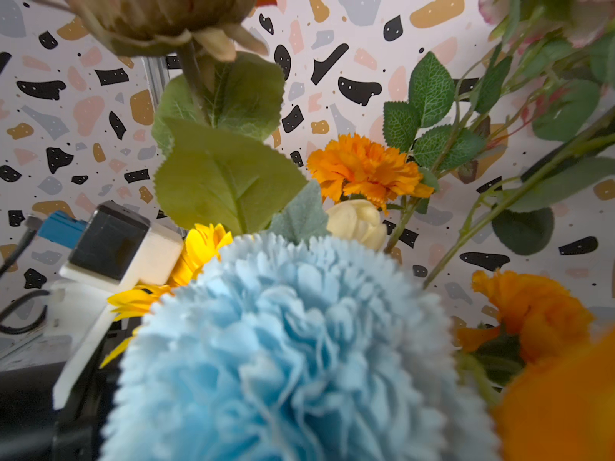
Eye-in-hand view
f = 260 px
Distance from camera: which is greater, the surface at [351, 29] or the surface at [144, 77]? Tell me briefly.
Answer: My answer is the surface at [144, 77].
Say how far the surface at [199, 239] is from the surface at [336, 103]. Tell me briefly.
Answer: Roughly 314 millimeters.
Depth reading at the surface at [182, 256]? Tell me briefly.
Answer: 137 millimeters, roughly.
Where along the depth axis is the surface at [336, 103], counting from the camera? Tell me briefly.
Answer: About 372 millimeters from the camera.
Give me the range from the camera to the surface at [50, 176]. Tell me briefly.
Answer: I'd say 429 millimeters.
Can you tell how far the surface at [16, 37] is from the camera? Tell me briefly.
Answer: Its depth is about 350 millimeters.
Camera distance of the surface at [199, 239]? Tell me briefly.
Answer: That's 130 millimeters.
